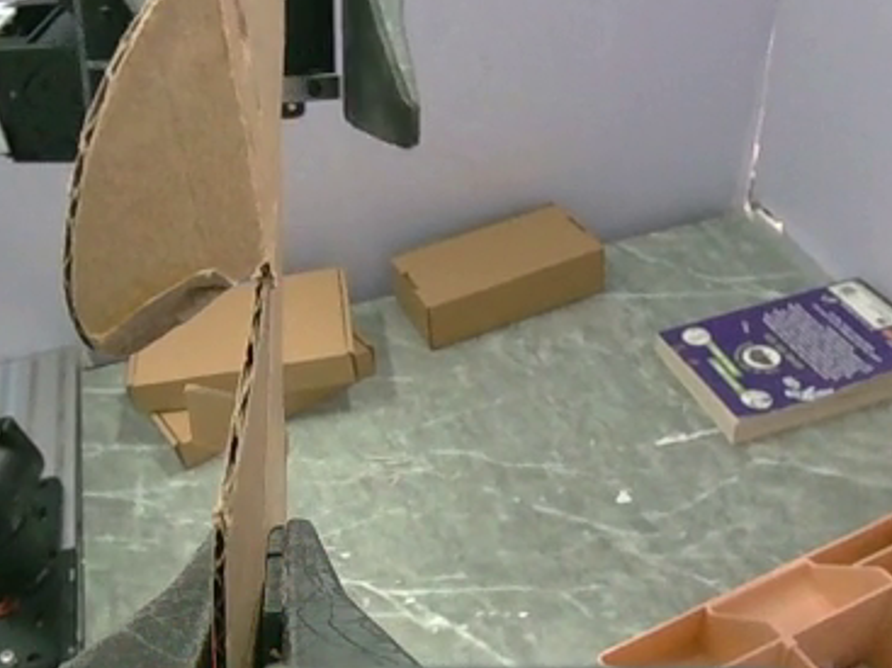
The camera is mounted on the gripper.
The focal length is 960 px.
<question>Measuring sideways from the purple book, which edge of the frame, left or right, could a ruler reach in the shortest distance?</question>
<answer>right</answer>
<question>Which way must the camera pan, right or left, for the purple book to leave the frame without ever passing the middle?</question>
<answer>left</answer>
